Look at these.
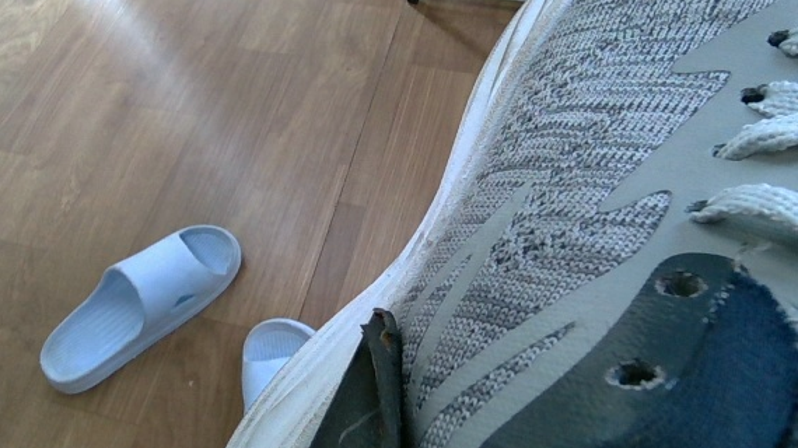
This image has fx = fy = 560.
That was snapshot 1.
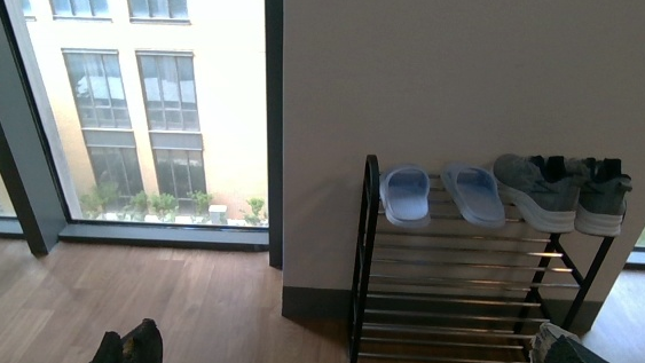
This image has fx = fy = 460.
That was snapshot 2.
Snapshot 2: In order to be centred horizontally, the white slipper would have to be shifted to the left.
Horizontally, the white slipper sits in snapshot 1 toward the left.
